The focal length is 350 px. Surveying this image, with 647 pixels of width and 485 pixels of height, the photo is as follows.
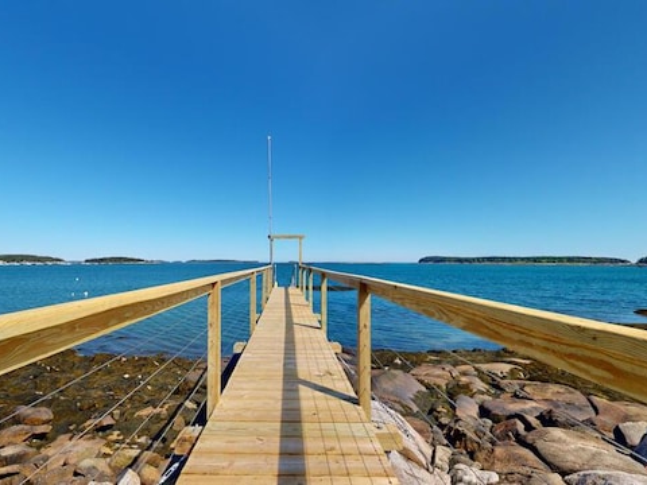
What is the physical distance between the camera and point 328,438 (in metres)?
2.28

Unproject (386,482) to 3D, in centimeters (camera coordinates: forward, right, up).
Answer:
(189, 31, -126)

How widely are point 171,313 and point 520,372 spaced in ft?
40.0

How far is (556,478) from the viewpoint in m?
3.30

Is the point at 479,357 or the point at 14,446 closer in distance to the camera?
the point at 14,446

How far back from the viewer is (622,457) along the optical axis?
3.57 metres

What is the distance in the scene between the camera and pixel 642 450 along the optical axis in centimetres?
375

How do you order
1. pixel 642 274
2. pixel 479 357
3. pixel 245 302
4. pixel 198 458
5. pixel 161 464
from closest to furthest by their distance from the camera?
1. pixel 198 458
2. pixel 161 464
3. pixel 479 357
4. pixel 245 302
5. pixel 642 274

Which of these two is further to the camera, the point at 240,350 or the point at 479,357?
the point at 479,357

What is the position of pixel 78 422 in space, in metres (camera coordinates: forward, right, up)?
(4.57, -3.40, -2.50)

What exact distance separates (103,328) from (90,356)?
8914mm

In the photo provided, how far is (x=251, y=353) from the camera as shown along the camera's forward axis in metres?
4.15

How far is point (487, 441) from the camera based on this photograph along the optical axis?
4266 mm

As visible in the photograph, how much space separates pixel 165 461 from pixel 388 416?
7.84ft

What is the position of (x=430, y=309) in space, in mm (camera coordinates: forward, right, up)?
(1753, 499, -322)

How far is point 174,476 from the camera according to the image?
6.56ft

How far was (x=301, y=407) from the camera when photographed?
274cm

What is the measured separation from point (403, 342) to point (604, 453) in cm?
728

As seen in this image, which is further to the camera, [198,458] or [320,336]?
[320,336]

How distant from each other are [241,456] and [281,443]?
265 millimetres

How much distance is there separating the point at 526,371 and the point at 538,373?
21 centimetres

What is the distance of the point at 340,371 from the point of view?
3637 mm

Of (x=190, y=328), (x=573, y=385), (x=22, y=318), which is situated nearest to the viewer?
(x=22, y=318)
